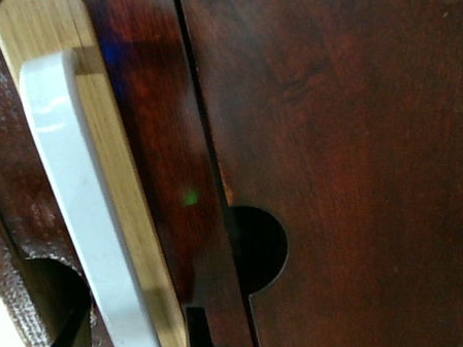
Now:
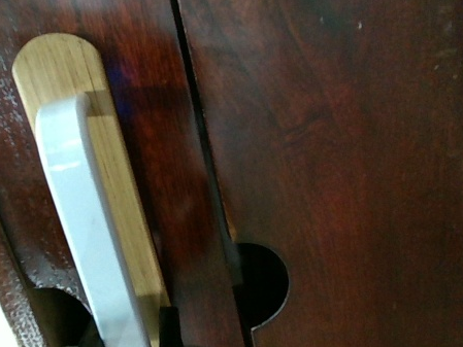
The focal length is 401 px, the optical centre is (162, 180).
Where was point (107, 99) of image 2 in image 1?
[97, 55]
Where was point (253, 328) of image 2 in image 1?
[251, 295]
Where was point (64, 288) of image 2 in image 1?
[58, 258]
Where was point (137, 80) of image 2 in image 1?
[128, 35]
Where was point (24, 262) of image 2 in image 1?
[15, 231]
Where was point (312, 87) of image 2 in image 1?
[313, 38]
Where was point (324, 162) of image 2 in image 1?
[324, 119]
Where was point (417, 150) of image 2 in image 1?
[422, 106]
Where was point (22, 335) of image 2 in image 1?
[13, 305]
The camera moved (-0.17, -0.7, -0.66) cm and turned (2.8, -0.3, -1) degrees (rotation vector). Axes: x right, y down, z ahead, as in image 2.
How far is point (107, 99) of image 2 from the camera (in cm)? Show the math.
Match in image 1: (97, 55)
Lens distortion: small
Without the rotation = (97, 55) rotated by (-2.8, 0.3, 1) degrees = (102, 75)
Disparity in y = 75 − 99 = -24 px
Pixels from centre = 75 − 180 = -105 px
Depth = (focal length × move down − pixels from centre × move ahead) ÷ disparity = (401 × (-0.7) − (-105) × (-0.66)) ÷ (-24) = (-280.7 − 69.3) ÷ (-24) = -350 ÷ (-24) = 14.6 cm
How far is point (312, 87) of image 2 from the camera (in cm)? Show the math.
Match in image 1: (313, 38)
Lens distortion: small
Without the rotation = (313, 38) rotated by (-2.8, 0.3, 1) degrees = (315, 62)
Disparity in y = 62 − 87 = -25 px
Pixels from centre = 62 − 180 = -118 px
Depth = (focal length × move down − pixels from centre × move ahead) ÷ disparity = (401 × (-0.7) − (-118) × (-0.66)) ÷ (-25) = (-280.7 − 77.88) ÷ (-25) = -358.58 ÷ (-25) = 14.3 cm
